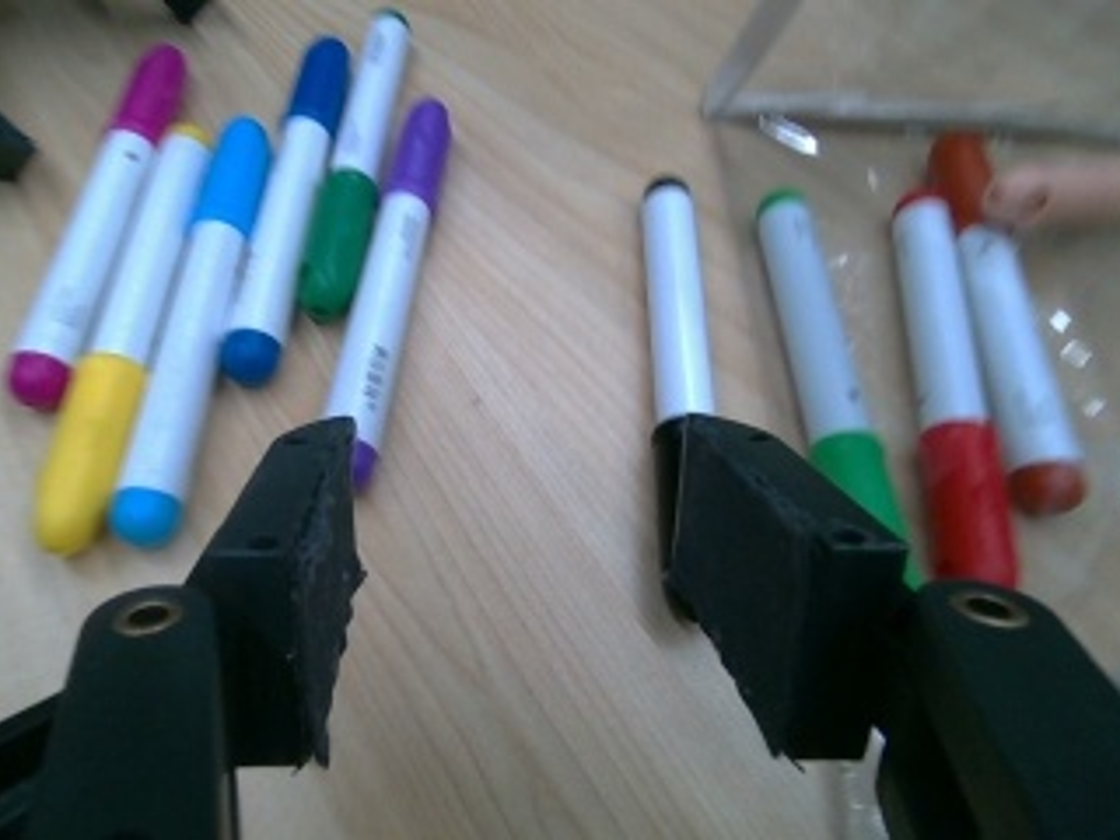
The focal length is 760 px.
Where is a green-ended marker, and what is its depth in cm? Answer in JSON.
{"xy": [848, 456], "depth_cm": 17.8}
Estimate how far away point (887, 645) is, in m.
0.071
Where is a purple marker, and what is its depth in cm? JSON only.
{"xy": [61, 320], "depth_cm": 18.5}
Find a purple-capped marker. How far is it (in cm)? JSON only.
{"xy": [379, 344], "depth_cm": 18.8}
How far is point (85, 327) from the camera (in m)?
0.190
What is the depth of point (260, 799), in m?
0.147
